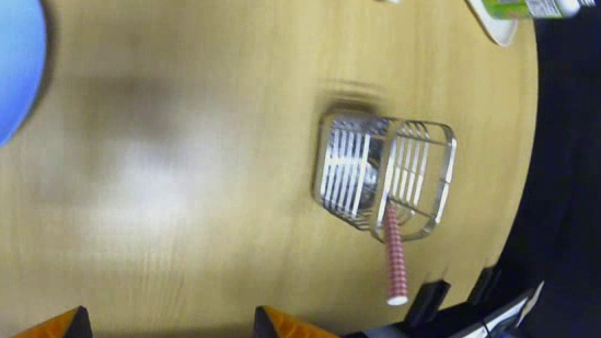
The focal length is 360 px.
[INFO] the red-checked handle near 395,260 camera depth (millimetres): 233
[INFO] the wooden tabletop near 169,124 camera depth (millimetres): 269
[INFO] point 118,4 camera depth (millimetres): 227
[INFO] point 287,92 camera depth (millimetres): 311
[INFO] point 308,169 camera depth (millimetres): 340
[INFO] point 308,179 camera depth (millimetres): 343
